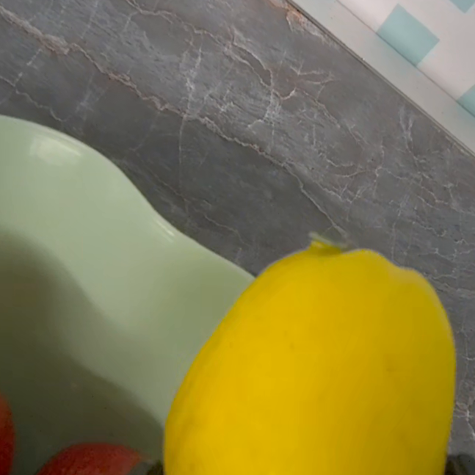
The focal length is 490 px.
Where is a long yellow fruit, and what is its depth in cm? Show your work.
Position in the image: (299, 401)
Edge pixels: (164, 450), (444, 468)
Size in pixels = sqrt((444 - 164)^2 + (468 - 450)^2) = 281 px
Actual size ≈ 4.6 cm
Depth = focal length * actual size / size in pixels = 490 * 4.6 / 281 = 8.0 cm
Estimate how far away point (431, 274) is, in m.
0.225
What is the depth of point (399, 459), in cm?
7.6
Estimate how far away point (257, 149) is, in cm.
21.2
